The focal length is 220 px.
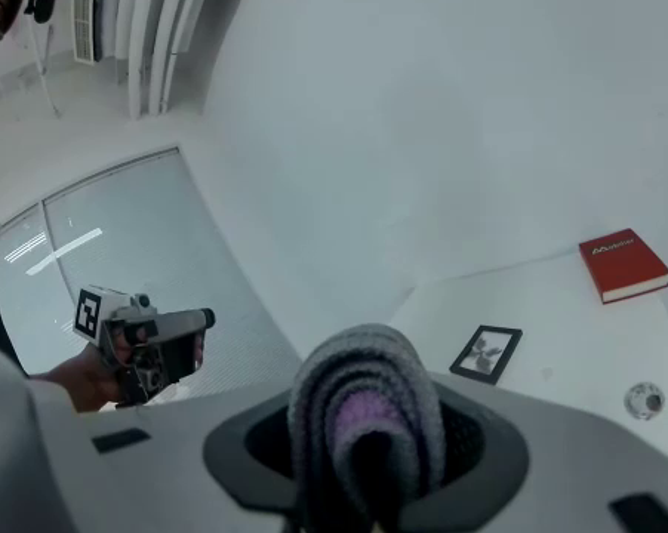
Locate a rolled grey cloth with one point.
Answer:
[365, 425]

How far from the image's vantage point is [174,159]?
139.5cm

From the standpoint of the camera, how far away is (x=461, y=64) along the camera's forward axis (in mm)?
429

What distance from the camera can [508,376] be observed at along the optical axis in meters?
0.324

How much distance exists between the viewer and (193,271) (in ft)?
4.478

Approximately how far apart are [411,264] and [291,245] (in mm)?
837

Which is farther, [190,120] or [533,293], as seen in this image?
[190,120]

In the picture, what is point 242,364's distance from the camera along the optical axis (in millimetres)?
1449

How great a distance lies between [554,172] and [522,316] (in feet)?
1.341

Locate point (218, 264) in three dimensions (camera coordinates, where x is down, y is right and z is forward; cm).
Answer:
(-1.1, -78.3, 146.2)

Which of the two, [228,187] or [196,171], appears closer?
[196,171]

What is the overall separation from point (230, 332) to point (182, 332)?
4.481 feet

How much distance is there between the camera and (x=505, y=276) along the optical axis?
0.588 metres

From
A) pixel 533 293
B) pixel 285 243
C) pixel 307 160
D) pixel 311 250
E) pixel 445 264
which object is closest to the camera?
pixel 533 293

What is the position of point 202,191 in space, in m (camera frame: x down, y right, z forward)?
(-0.517, -0.947, 1.462)

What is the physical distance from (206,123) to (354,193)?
1518 mm

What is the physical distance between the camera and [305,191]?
1128 mm

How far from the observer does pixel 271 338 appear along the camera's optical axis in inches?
61.60
